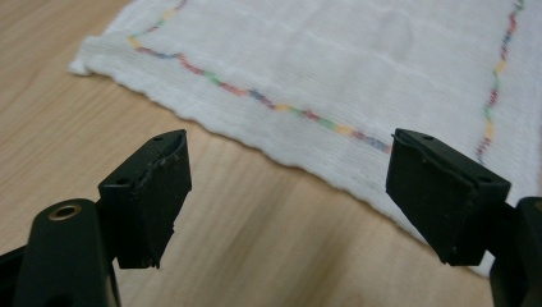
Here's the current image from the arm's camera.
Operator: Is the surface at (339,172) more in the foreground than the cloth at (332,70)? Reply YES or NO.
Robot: YES
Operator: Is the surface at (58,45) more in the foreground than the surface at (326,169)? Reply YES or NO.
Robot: NO
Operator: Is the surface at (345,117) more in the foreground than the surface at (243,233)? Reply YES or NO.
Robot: NO
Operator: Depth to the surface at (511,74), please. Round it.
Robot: 17 cm
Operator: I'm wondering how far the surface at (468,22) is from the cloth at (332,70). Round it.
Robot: 11 cm
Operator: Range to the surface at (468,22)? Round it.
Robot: 19 cm
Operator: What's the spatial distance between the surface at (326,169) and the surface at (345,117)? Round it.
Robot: 4 cm
